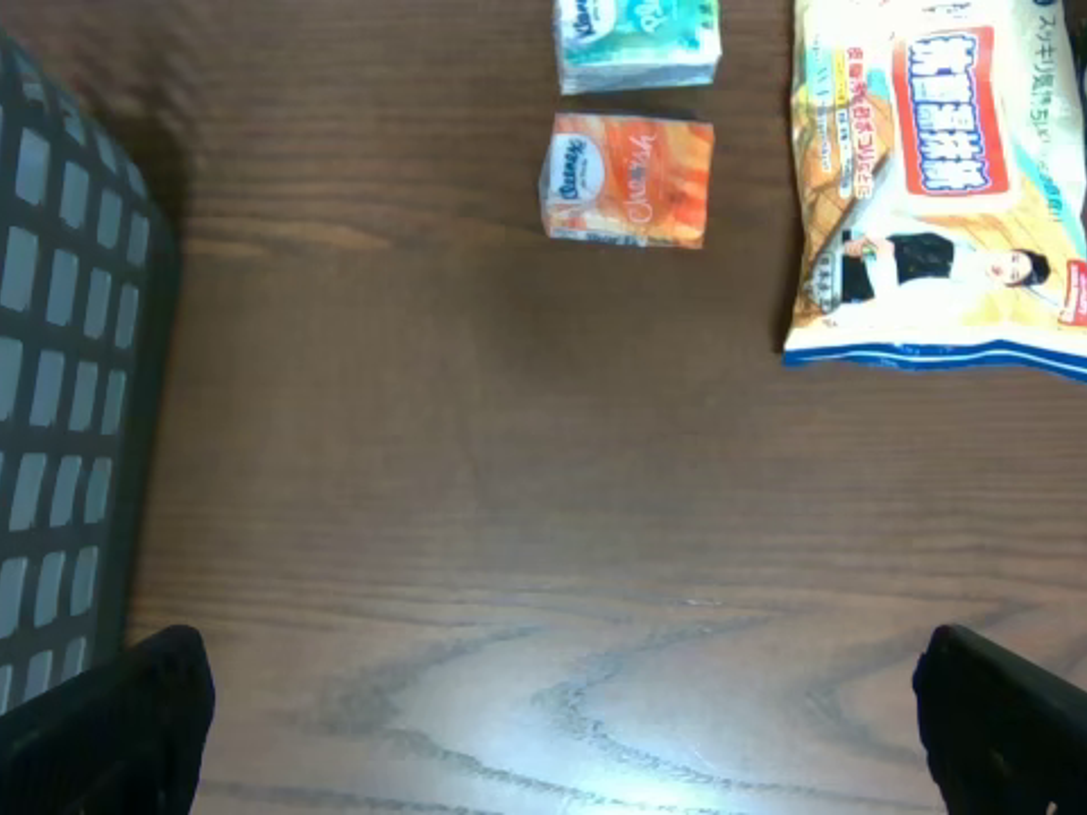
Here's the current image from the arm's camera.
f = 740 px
estimated width of the orange Kleenex pack @ [628, 161] ... 7.3 centimetres
the orange Kleenex pack @ [628, 161] ↔ the mint-green packet @ [632, 44] distance ... 5.5 centimetres
the orange Kleenex pack @ [628, 161] depth ... 32.5 centimetres
depth reading for the mint-green packet @ [632, 44] ... 32.9 centimetres
